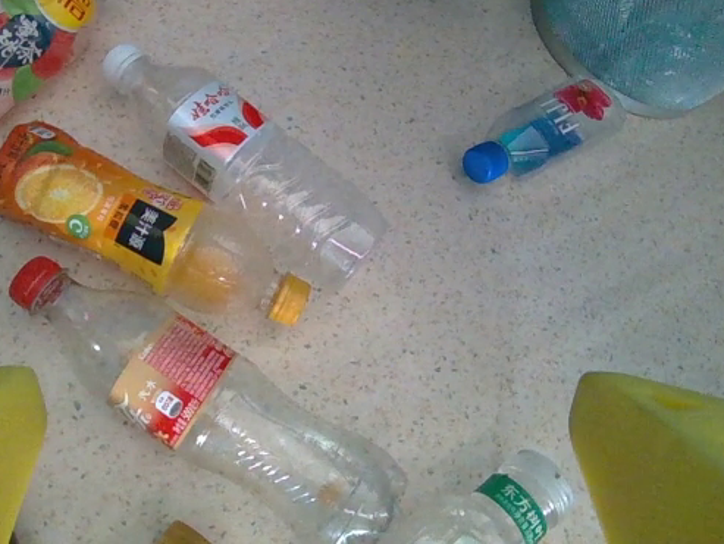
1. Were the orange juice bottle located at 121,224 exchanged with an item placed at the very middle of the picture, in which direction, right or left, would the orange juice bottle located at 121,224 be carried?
Right.
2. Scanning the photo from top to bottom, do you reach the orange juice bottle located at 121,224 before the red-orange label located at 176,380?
Yes.
